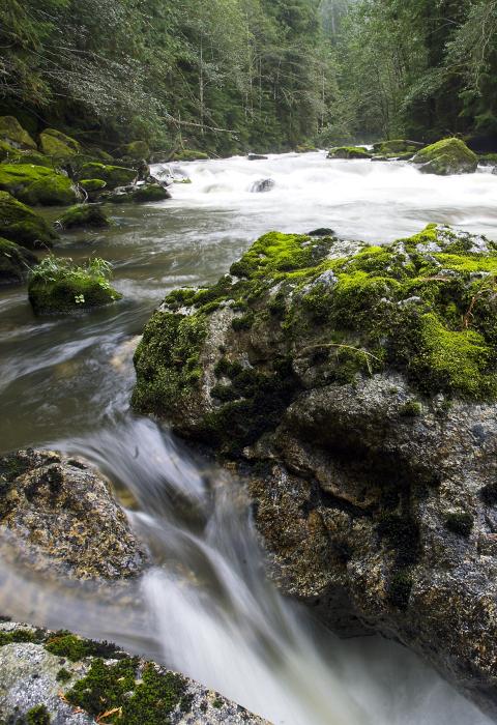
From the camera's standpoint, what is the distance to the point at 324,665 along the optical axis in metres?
2.52

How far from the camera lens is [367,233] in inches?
408

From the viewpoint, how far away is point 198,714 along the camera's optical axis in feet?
5.99

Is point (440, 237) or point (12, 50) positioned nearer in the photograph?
point (440, 237)

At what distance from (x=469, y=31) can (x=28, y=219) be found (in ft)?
49.2

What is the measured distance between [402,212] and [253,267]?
10.2m

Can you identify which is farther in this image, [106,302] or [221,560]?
[106,302]

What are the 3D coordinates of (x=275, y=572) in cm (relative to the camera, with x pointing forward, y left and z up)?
(279, -17, -133)

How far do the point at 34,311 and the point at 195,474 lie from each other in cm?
474

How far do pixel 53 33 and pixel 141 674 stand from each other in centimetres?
2083

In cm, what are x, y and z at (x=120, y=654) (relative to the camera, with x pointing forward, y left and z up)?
(211, 61, -139)

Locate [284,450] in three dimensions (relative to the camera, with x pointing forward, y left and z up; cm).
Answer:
(307, -25, -61)

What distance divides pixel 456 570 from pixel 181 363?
242cm

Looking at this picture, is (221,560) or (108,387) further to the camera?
(108,387)

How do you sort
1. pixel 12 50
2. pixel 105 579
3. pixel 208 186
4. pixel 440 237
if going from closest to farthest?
pixel 105 579 < pixel 440 237 < pixel 12 50 < pixel 208 186

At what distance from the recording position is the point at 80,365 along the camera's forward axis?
17.0 ft

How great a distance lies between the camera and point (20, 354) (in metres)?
5.63

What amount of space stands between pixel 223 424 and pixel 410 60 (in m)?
33.2

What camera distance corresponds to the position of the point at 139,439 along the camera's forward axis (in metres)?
3.74

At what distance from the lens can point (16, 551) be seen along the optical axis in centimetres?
269

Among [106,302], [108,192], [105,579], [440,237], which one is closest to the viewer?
[105,579]

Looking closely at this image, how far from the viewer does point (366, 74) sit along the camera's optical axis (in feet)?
121

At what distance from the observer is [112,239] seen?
1108 centimetres
